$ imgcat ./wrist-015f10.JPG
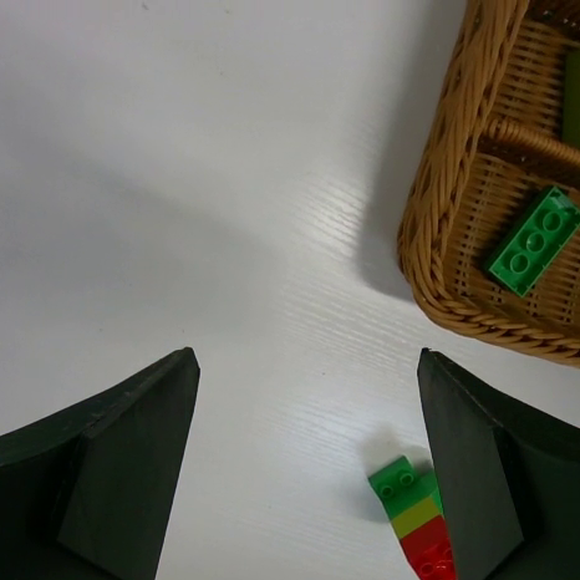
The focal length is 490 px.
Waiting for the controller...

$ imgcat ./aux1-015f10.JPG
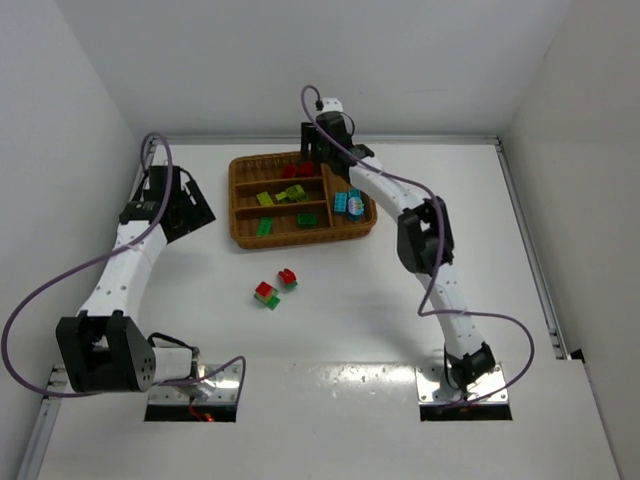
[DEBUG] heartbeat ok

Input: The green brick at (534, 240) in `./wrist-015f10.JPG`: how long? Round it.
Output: 6 cm
